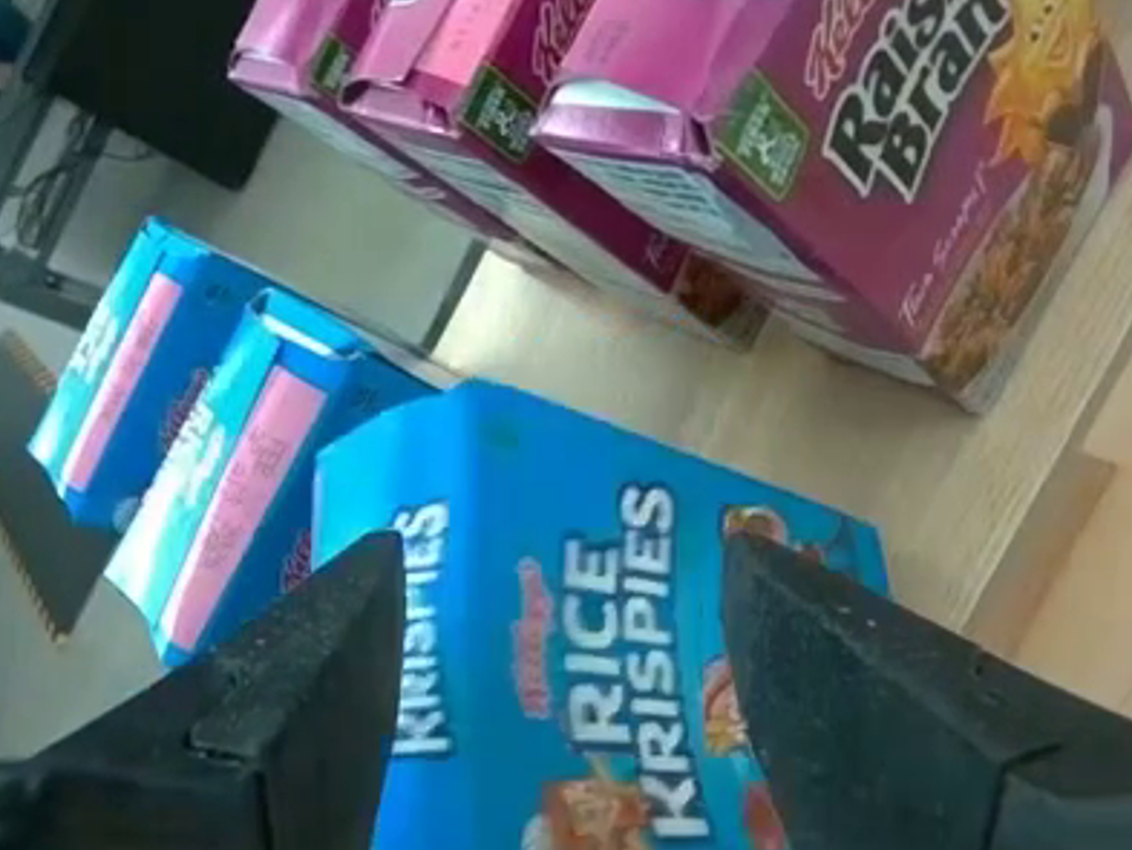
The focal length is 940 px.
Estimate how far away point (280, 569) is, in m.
0.178
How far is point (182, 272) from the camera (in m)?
0.218
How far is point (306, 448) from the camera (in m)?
0.171
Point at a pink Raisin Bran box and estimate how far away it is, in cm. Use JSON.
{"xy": [839, 99], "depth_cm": 14.1}
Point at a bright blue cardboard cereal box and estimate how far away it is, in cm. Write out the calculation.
Position in the image: (180, 289)
Edge pixels: (62, 498), (208, 250)
Apparent span = sqrt((208 - 62)^2 + (498 - 250)^2) = 288 px
True span ≈ 6.9 cm
Distance = focal length * true span / apparent span = 940 * 6.9 / 288 = 22.5 cm
